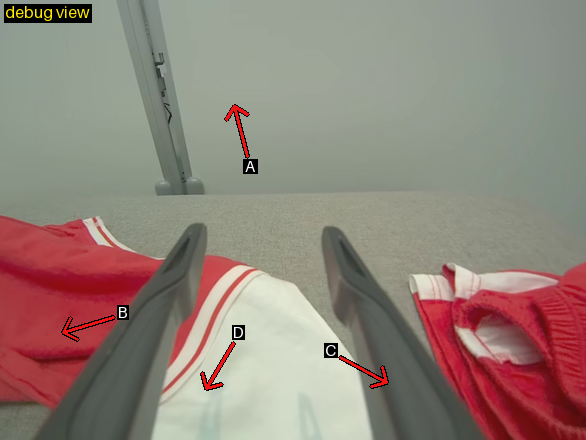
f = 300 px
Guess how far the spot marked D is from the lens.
The distance between the lens and the spot marked D is 6.5 in.

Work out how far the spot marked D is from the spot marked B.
The distance separating the spot marked D and the spot marked B is roughly 4.4 in.

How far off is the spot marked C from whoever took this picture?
Along the camera's viewing axis, the spot marked C is 2.5 in out.

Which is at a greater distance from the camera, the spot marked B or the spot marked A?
Depth comparison of the spot marked B and the spot marked A: the farther is the spot marked A.

